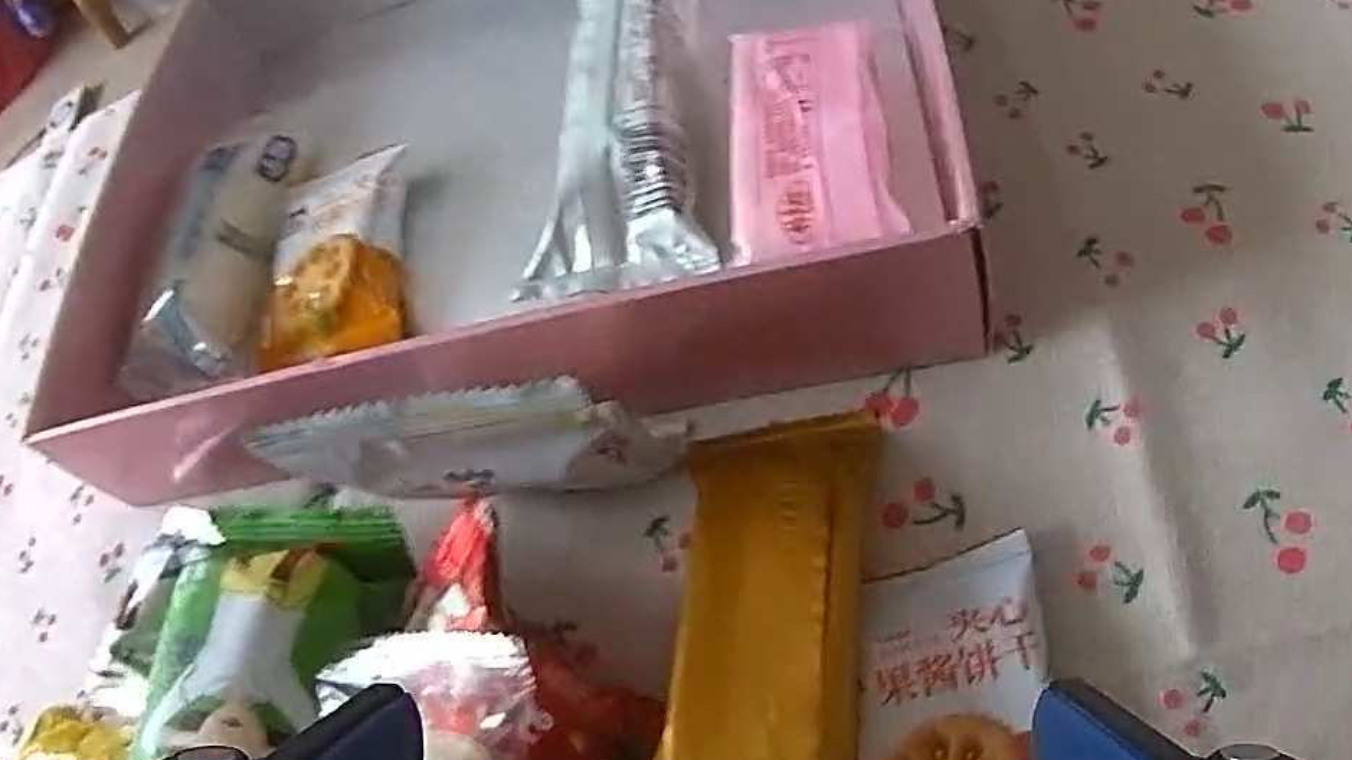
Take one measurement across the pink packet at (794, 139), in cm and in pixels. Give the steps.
True size ≈ 3.5 cm
Endpoints: (732, 150), (884, 125)
Size in pixels = √((884 - 732)² + (150 - 125)²) = 154 px
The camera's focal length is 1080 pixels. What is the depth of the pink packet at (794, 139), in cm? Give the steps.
Depth = focal length · true size / size in pixels = 1080 · 3.5 / 154 = 24.5 cm
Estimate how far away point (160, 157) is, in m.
0.31
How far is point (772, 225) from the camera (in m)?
0.23
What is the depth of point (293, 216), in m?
0.30
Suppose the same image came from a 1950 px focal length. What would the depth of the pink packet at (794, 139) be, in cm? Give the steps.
Depth = focal length · true size / size in pixels = 1950 · 3.5 / 154 = 44.3 cm
